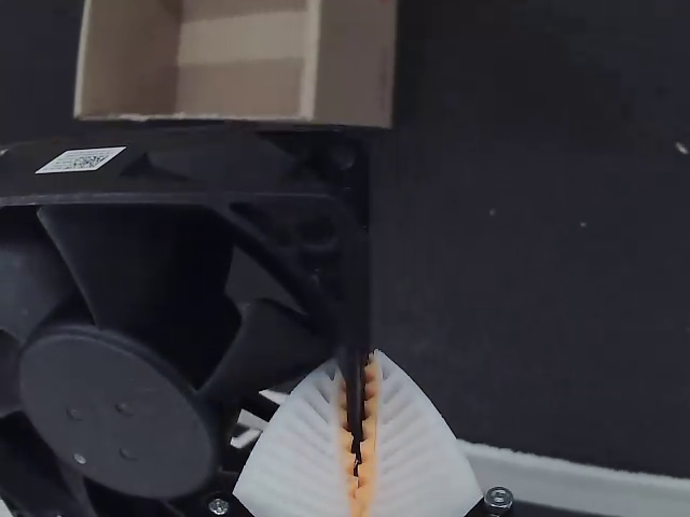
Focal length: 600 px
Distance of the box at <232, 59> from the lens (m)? About 0.368 metres
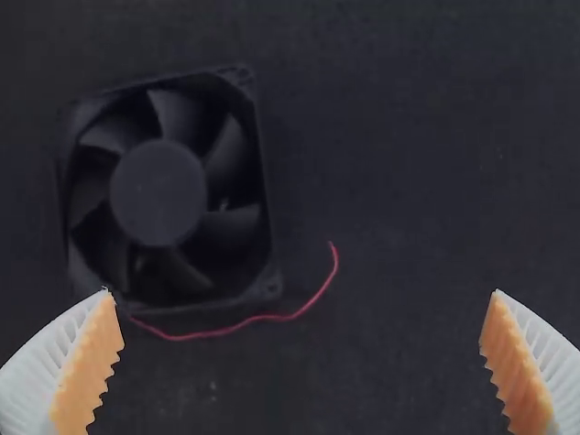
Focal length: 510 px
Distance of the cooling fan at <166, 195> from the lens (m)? About 0.201 metres
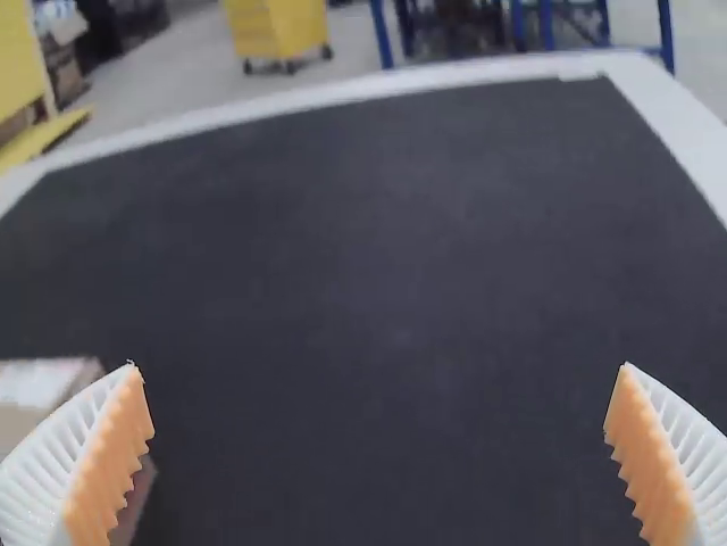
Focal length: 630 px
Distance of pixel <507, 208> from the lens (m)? About 0.583 metres
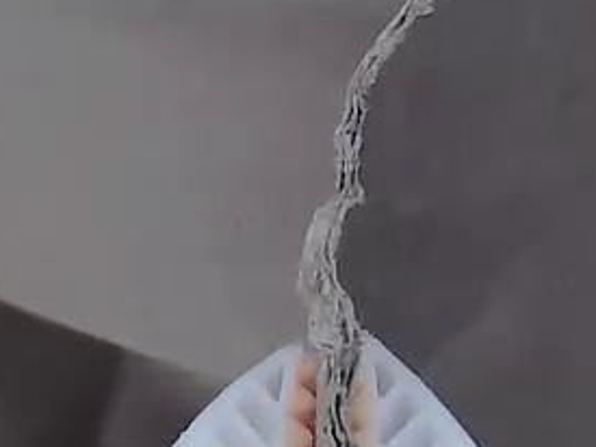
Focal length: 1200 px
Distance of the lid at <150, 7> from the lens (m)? About 0.188 metres
